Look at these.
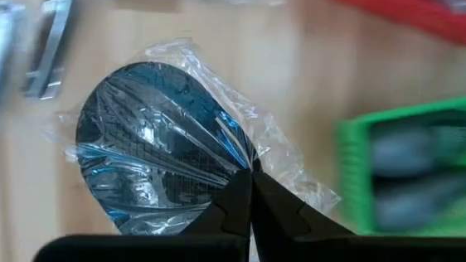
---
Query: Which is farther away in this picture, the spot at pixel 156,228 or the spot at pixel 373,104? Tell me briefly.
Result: The spot at pixel 373,104, I'd say.
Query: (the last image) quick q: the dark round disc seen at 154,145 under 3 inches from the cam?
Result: No
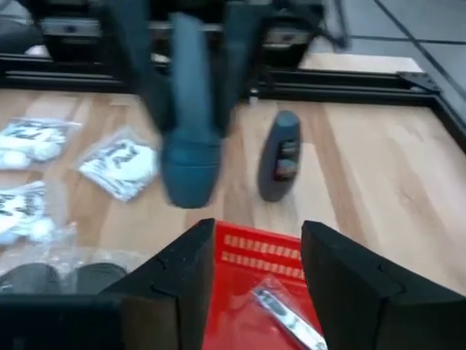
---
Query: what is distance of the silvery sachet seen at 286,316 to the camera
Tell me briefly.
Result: Depth: 11.0 inches.
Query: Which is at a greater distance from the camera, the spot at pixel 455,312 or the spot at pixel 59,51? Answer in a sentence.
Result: I think the spot at pixel 59,51.
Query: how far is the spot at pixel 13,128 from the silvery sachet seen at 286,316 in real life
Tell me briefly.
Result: Around 15.5 inches, point to point.
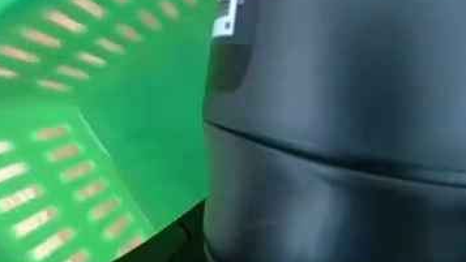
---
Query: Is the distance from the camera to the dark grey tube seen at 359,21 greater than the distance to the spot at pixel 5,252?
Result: No
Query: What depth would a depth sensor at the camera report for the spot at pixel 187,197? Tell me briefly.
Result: Estimated at 5.8 inches.
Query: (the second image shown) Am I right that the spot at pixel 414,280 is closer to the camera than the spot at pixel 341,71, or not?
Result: Yes
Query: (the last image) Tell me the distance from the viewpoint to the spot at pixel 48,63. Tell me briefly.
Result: Estimated at 4.7 inches.
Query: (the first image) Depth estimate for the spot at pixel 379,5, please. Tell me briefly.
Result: Approximately 7.6 inches.
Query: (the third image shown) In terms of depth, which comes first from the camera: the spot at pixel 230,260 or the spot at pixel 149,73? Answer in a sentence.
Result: The spot at pixel 230,260 is the nearer one.
